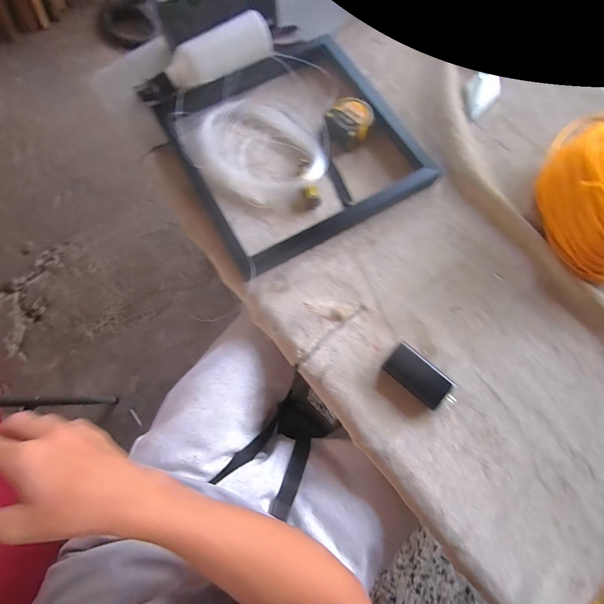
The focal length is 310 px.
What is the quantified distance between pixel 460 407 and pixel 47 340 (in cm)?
145.2

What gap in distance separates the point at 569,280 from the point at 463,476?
306mm

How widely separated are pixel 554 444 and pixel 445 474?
143 mm

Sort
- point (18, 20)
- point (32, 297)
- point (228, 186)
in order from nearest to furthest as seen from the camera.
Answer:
point (228, 186) → point (32, 297) → point (18, 20)

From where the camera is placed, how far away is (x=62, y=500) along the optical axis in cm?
22.1

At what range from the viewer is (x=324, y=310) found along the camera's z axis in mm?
439

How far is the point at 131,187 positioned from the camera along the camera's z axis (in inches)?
55.53

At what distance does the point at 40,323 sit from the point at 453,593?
172.0 cm

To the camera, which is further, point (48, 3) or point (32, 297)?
point (48, 3)

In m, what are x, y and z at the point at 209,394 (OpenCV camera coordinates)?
(-0.123, 0.123, 0.417)

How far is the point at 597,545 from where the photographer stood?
35.6 centimetres

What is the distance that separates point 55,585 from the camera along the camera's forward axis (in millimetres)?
318

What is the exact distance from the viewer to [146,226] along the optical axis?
136.8 centimetres

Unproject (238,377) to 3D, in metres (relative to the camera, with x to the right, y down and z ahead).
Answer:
(-0.087, 0.104, 0.435)

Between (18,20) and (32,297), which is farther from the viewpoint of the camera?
(18,20)

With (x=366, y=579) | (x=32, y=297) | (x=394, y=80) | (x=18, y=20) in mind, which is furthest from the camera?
(x=18, y=20)

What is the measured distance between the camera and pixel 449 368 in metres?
0.415

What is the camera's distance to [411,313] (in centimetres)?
43.9

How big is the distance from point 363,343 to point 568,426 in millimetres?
272

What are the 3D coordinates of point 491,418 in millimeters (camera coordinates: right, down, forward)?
(240, 148, 398)

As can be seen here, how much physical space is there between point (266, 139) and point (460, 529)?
604 mm

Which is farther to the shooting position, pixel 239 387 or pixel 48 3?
pixel 48 3

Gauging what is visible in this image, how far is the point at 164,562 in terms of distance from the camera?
30.6cm
